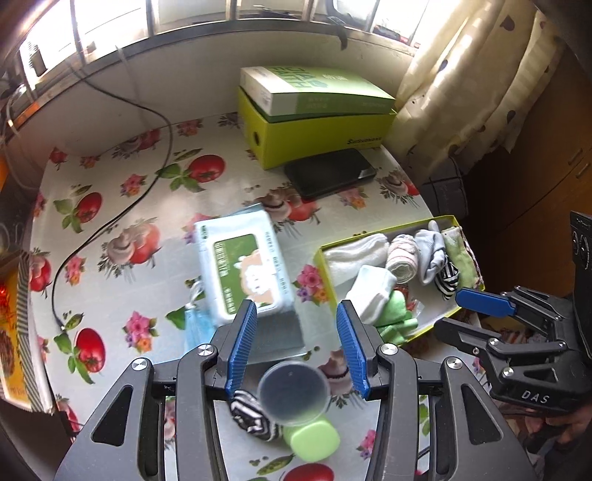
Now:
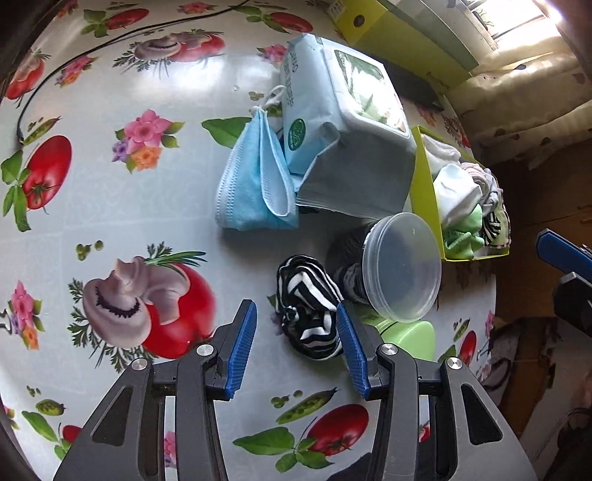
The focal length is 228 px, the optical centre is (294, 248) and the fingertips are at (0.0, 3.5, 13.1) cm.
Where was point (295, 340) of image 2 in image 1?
[247, 431]
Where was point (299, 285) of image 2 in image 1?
[236, 407]
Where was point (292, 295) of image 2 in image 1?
[234, 412]
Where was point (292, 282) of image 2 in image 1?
[233, 405]
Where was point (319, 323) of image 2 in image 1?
[254, 423]
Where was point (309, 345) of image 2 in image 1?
[255, 434]
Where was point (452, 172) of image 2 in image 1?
[364, 274]
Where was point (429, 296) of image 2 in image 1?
[326, 403]
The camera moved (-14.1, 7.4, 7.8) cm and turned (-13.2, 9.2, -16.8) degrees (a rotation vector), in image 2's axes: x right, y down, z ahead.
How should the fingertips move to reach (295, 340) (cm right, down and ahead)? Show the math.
In image 1: (247, 431)
Lens distortion: too large to triangulate
Depth by eye ≈ 14.4 cm
Right of the camera ≈ 0.0 cm
Down from the camera ≈ 6.2 cm
Offset = (right, down, depth) - fingertips = (0.0, 6.2, 14.4) - (0.0, 3.5, 13.1) = (0.0, 2.7, 1.3) cm
Would the fingertips close on that exact spot? no
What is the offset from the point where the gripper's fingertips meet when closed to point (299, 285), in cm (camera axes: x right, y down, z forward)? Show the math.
In image 1: (236, 407)
Lens distortion: too large to triangulate
Depth by eye ≈ 13.6 cm
Right of the camera = (x - centre x) × depth / focal length = (299 - 294) × 13.6 / 228 = 0.3 cm
Down from the camera = (y - centre y) × depth / focal length = (285 - 248) × 13.6 / 228 = 2.2 cm
Offset = (right, down, depth) - fingertips = (0.3, 2.2, 13.6) - (0.0, 3.5, 13.1) = (0.3, -1.3, 0.5) cm
Would the fingertips close on that exact spot? maybe
